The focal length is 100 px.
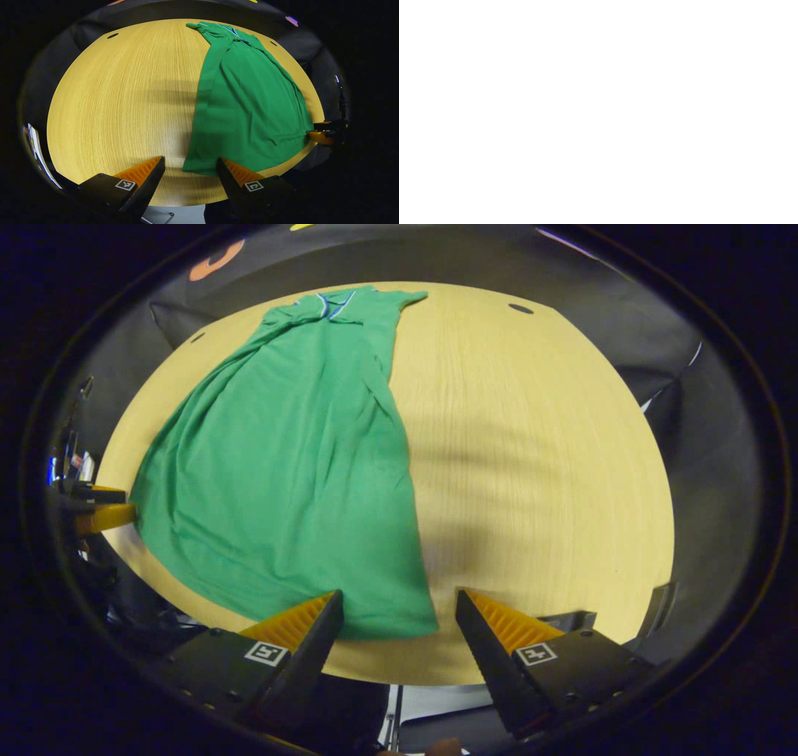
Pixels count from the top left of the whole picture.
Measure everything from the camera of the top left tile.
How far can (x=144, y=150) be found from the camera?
4.57 inches

